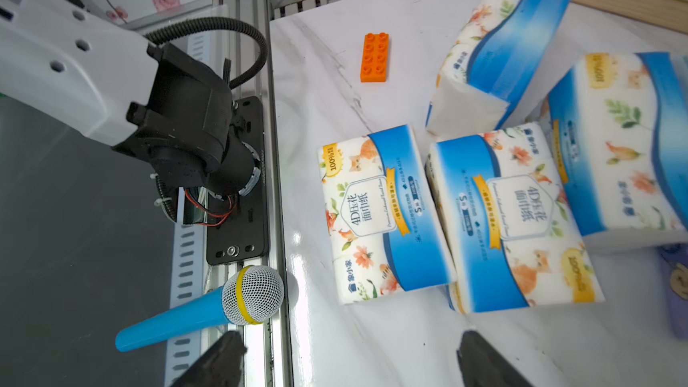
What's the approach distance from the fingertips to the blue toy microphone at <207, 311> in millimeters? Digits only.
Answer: 118
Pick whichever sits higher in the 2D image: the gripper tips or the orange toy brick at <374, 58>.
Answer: the orange toy brick at <374, 58>
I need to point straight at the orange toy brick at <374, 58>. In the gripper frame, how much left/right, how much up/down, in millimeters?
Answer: right by 28, then up by 81
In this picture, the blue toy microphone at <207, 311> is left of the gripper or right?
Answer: left
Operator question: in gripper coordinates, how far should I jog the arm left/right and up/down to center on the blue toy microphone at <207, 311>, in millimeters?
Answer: left by 136, then down by 116
